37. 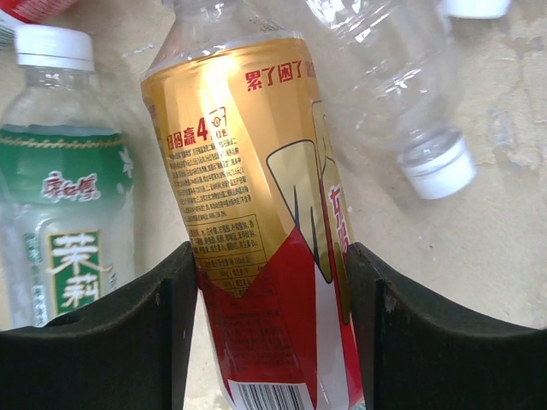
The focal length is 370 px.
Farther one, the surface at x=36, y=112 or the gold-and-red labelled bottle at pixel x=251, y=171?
surface at x=36, y=112
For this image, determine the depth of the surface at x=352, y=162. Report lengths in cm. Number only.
21.5
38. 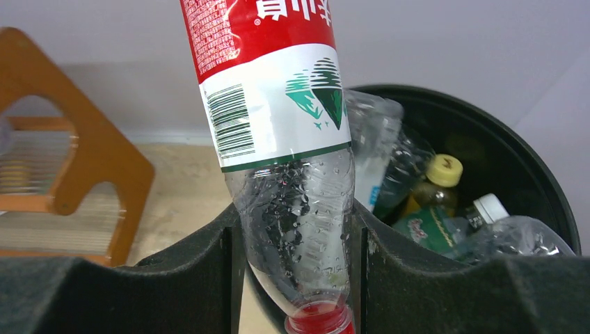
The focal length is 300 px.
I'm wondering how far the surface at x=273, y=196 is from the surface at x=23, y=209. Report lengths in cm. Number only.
41.1
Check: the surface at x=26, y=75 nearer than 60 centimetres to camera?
yes
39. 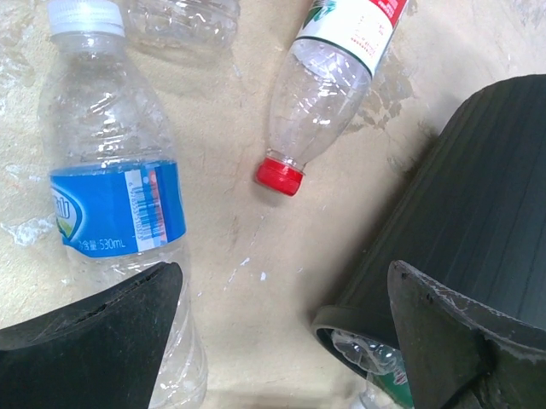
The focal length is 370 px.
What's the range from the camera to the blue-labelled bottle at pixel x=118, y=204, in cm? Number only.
17.2
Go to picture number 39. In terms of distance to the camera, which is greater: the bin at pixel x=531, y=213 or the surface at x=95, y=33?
bin at pixel x=531, y=213
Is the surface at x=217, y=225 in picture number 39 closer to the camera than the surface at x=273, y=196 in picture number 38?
no
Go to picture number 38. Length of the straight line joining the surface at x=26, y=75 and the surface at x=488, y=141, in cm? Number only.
46.2
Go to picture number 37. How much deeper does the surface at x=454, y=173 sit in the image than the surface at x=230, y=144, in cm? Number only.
5.4
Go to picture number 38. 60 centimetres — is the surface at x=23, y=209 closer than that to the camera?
yes
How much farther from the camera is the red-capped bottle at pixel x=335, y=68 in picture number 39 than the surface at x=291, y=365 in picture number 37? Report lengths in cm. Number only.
12.0
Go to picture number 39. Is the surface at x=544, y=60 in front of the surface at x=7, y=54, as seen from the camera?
no
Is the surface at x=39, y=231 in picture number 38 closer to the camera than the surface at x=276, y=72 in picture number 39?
no
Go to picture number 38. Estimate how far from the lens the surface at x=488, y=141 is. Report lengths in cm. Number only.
25.7
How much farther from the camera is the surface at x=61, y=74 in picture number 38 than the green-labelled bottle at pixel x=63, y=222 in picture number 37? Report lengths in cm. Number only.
19.3
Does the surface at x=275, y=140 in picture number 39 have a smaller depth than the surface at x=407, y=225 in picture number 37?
no
